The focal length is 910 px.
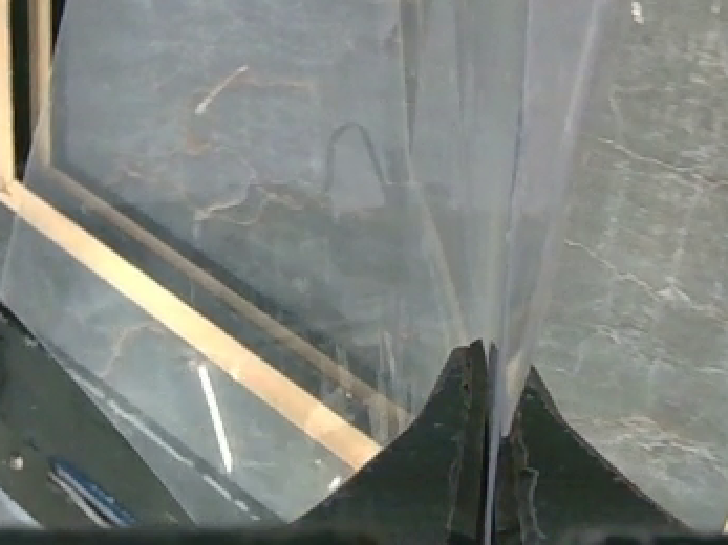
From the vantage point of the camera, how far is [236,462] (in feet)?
1.226

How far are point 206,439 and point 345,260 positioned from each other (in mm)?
126

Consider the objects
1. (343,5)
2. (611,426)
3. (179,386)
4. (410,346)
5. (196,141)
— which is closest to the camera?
(611,426)

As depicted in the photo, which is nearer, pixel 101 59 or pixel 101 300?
pixel 101 59

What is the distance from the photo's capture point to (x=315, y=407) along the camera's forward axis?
12.91 inches

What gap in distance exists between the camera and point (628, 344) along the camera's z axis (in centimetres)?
22.9

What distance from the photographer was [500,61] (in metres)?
0.235

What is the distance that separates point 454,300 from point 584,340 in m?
0.045

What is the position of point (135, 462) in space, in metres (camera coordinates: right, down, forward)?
(-0.101, 0.086, 0.430)

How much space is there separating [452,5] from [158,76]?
13.4cm

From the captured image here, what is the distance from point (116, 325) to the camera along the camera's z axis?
0.406m

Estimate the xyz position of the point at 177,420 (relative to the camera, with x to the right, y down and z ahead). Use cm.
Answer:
(-7.5, 6.2, 39.4)

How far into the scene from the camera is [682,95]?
0.200m

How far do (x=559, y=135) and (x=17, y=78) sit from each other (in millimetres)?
256

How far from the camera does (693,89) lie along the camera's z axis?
0.198 m

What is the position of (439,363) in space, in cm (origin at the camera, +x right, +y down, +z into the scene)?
(2.4, 2.8, 28.1)

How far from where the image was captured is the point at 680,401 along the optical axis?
0.223 metres

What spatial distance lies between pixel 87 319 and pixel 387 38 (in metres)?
0.225

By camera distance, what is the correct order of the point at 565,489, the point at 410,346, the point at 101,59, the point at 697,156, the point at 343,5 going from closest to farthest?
1. the point at 565,489
2. the point at 697,156
3. the point at 343,5
4. the point at 410,346
5. the point at 101,59

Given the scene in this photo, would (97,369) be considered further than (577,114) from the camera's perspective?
Yes

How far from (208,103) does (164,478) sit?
17.9cm

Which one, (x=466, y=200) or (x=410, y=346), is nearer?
(x=466, y=200)

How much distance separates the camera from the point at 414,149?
0.858ft
